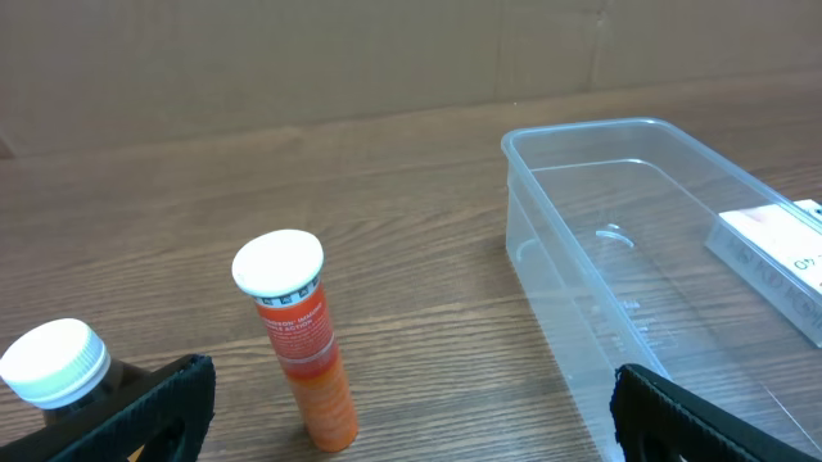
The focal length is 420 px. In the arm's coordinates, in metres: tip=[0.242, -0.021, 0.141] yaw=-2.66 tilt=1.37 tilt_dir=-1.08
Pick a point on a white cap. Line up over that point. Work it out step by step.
White cap: pixel (55, 361)
Going straight down, the gripper lands: below the image
Gap right in the image ≈ -0.138 m
Gap up in the image ≈ 0.038 m
Image right, in the arm's axes = (cos(yaw), sin(yaw)) = (cos(-2.66), sin(-2.66)) = (-0.886, -0.463)
Image up, in the arm's axes = (-sin(yaw), cos(yaw)) = (0.463, -0.886)
Move = gap right × image right + gap up × image up = -0.138 × (-0.886, -0.463) + 0.038 × (0.463, -0.886) = (0.140, 0.030) m
New position = tip + move = (0.242, -0.021) + (0.140, 0.030) = (0.382, 0.009) m
Distance to move = √(0.140² + 0.030²) = 0.143 m
Lined up already (within 0.02 m)? 0.143 ≥ 0.02, so no
